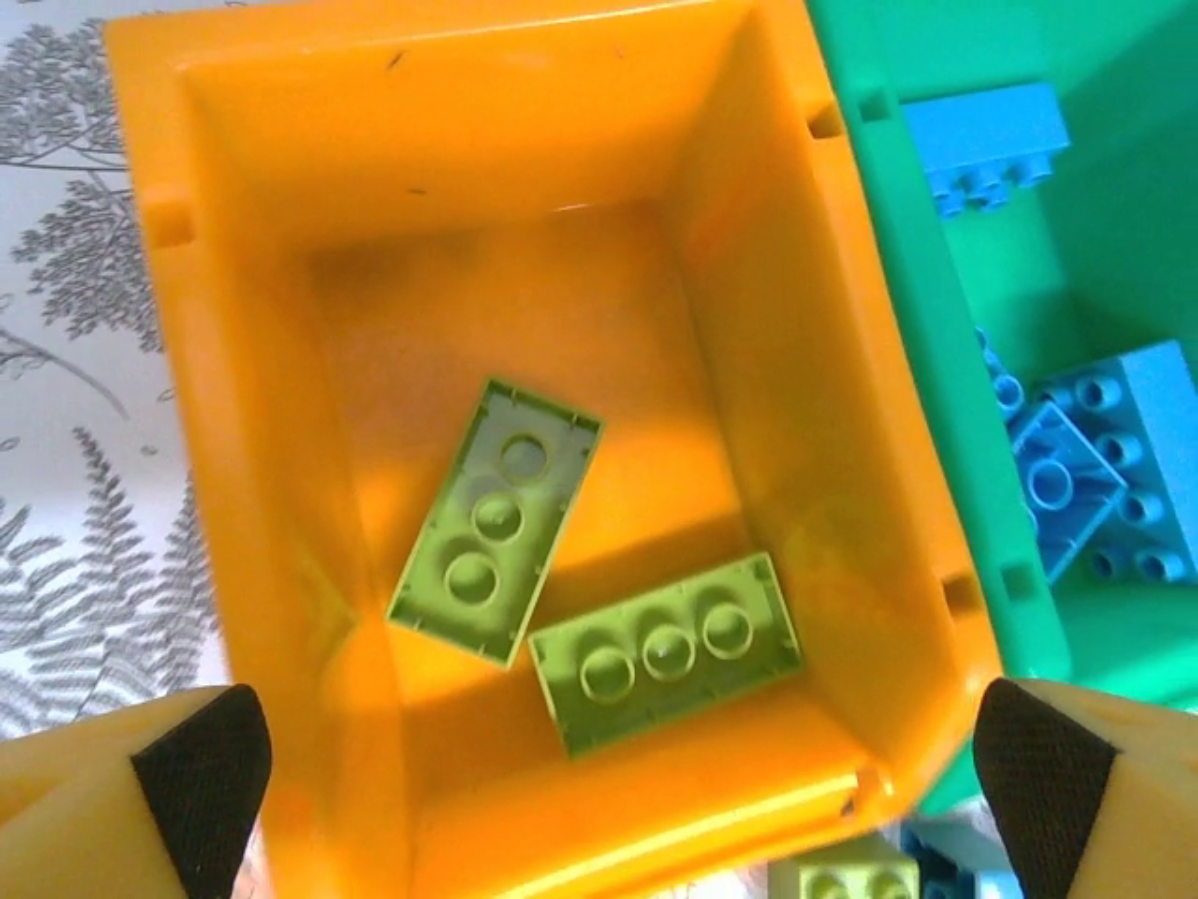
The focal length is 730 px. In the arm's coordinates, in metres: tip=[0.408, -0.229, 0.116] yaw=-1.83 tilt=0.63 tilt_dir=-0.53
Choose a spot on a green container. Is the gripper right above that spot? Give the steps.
Green container: at (918, 263)
Where the gripper would land: (551, 647)
Error right in the picture ≈ 0.059 m
Error up in the picture ≈ 0.071 m
Picture right, in the arm's axes = (cos(yaw), sin(yaw)) = (cos(-1.83), sin(-1.83)) = (-0.256, -0.967)
Picture up, in the arm's axes = (-sin(yaw), cos(yaw)) = (0.967, -0.256)
Move = error right · picture right + error up · picture up = 0.059 · (-0.256, -0.967) + 0.071 · (0.967, -0.256) = (0.054, -0.075) m
Goal = tip + move = (0.408, -0.229) + (0.054, -0.075) = (0.462, -0.304) m
Length of the move = √(0.054² + (-0.075)²) = 0.092 m
Lined up (within 0.02 m)? 0.092 ≥ 0.02, so no
